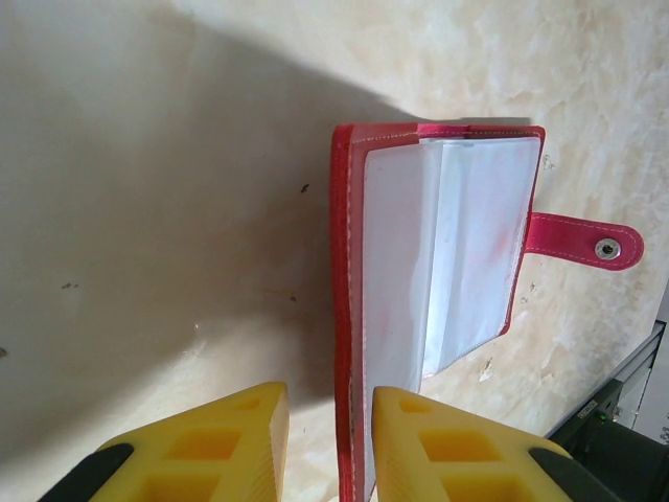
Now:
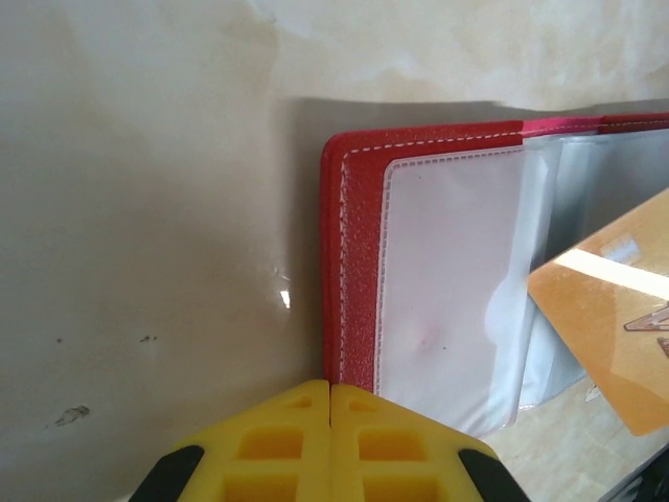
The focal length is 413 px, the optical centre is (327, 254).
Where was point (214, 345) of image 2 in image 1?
[133, 298]
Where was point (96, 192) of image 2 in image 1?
[26, 143]
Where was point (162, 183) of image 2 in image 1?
[89, 142]
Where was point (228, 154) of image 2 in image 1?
[150, 123]
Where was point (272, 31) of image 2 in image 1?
[191, 24]
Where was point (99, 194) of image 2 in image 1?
[29, 145]
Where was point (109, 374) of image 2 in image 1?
[29, 318]
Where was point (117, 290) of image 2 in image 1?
[41, 236]
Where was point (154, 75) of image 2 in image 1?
[84, 47]
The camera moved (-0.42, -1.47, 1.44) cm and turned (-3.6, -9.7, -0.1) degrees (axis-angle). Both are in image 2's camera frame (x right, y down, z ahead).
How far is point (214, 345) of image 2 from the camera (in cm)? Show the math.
In image 1: (133, 298)
Lens distortion: small
Without the rotation = (133, 298) rotated by (3.6, 9.7, 0.1) degrees = (213, 270)
Parallax in y = 270 - 345 = -75 px
Pixels from centre = 270 - 254 = 16 px
Depth = (focal length * move down - pixels from centre * move ahead) / parallax = (413 * (-1.47) - 16 * 1.44) / (-75) = (-607.11 - 23.04) / (-75) = -630.15 / (-75) = 8.4 cm
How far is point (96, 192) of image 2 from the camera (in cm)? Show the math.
In image 1: (26, 143)
Lens distortion: small
Without the rotation = (26, 143) rotated by (3.6, 9.7, 0.1) degrees = (118, 127)
Parallax in y = 127 - 192 = -65 px
Pixels from centre = 127 - 254 = -127 px
Depth = (focal length * move down - pixels from centre * move ahead) / parallax = (413 * (-1.47) - (-127) * 1.44) / (-65) = (-607.11 - (-182.88)) / (-65) = -424.23 / (-65) = 6.5 cm
